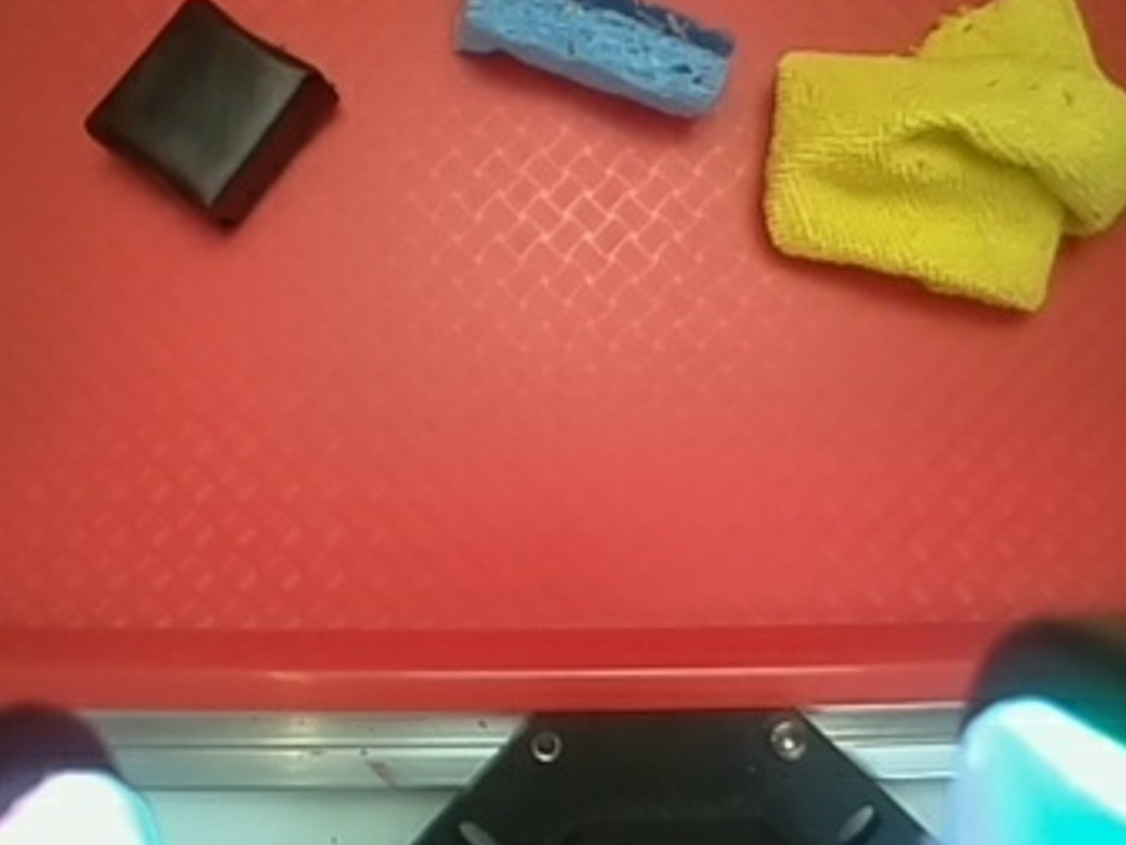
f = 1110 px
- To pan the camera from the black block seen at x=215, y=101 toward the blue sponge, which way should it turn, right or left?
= right
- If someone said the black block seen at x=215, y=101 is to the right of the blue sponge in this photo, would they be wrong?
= yes
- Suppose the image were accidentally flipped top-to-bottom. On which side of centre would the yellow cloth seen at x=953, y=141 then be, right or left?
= right
